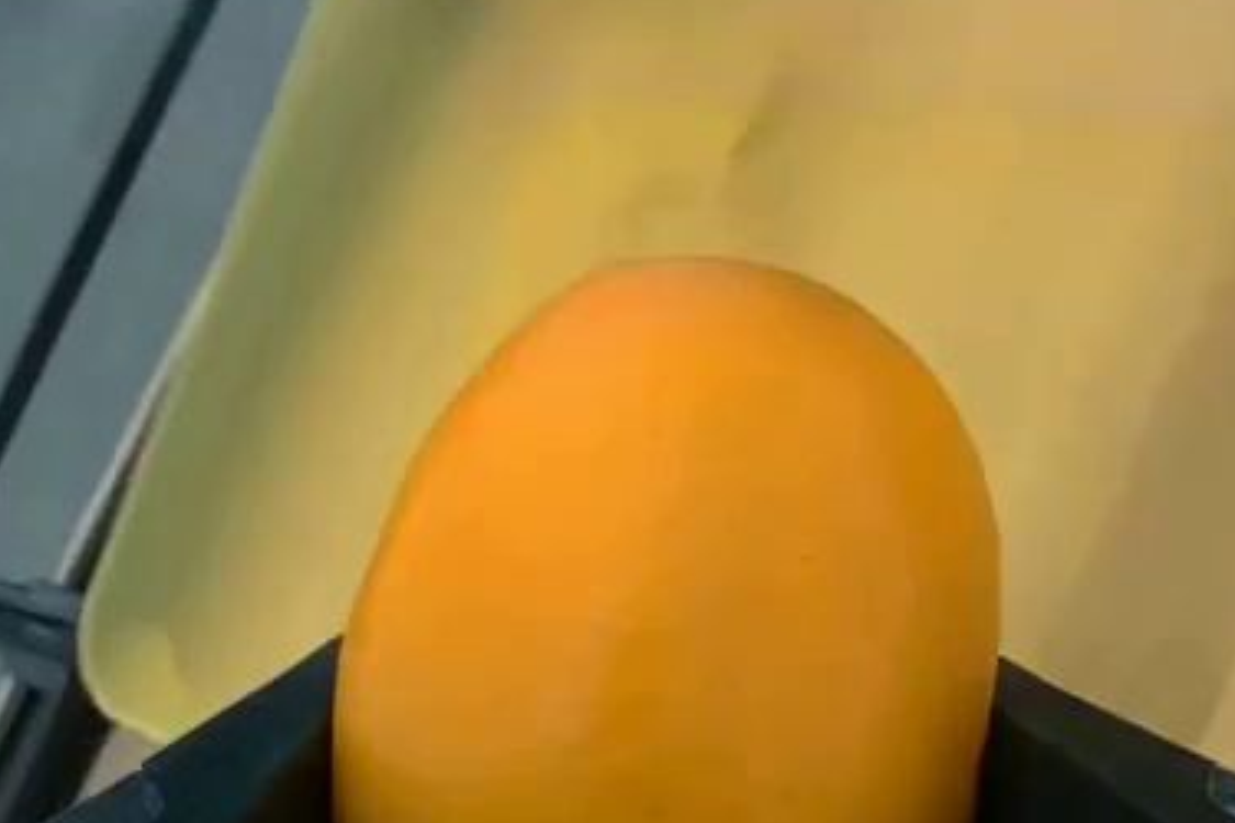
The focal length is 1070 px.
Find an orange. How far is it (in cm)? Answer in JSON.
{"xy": [673, 676], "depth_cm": 7.2}
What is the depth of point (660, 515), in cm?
7.5
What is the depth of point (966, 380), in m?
0.211
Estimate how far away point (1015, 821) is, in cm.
8.4
